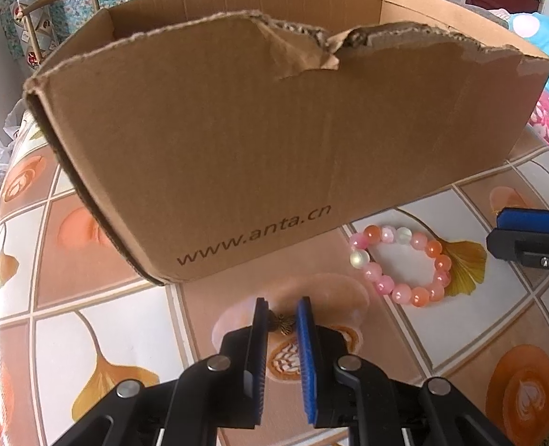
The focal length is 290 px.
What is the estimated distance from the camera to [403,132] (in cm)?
11.4

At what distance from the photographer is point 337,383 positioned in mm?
72

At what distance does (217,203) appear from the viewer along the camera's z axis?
0.345 feet

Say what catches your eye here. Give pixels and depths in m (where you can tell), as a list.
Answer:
- open cardboard box (277, 133): 0.091 m
- small bronze ornament (282, 322): 0.126 m
- patterned tablecloth (378, 357)

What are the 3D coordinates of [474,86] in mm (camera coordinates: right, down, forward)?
(96, -68, 105)

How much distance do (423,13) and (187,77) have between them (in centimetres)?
28.8

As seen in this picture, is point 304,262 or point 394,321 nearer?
point 394,321

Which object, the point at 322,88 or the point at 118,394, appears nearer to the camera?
the point at 118,394

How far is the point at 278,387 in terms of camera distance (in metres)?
0.108

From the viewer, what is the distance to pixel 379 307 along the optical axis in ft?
0.422

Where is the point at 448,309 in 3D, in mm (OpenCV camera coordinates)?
(89, 43, 126)

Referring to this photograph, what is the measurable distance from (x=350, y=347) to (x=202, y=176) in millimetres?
94

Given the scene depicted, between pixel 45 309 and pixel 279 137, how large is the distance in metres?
0.159

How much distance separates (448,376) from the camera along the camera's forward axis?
0.105 meters

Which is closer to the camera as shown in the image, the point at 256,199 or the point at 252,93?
the point at 252,93

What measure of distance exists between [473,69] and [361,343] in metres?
0.136

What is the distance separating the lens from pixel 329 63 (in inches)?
2.81

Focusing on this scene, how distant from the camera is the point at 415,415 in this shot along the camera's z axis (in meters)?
0.059
